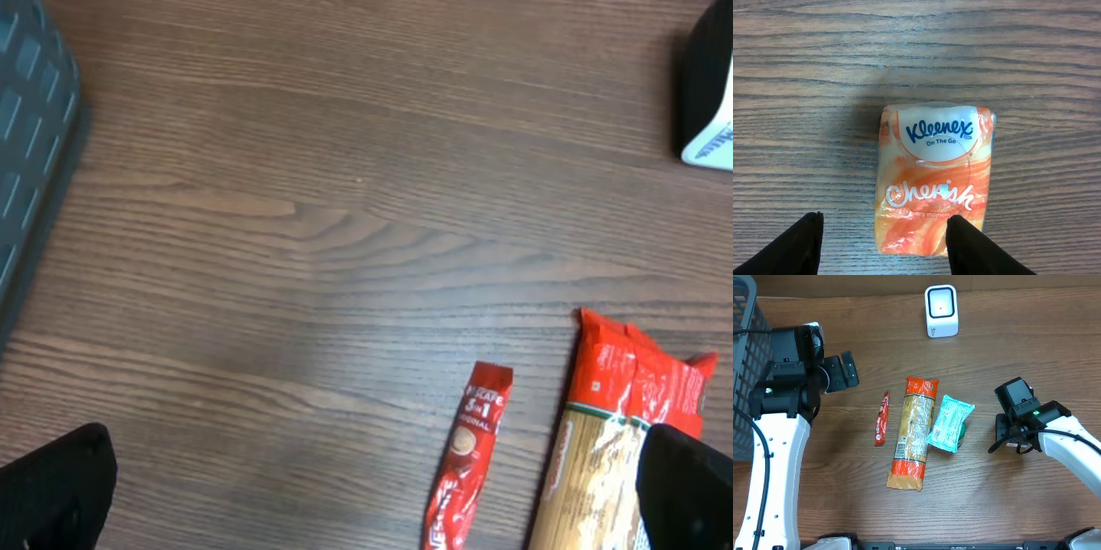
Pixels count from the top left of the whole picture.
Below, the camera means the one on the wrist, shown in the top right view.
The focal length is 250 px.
State the gripper-frame displacement from the fingertips to the tissue pack @ (939,178). Right by 24 mm, up by 4 mm, forward by 26 mm
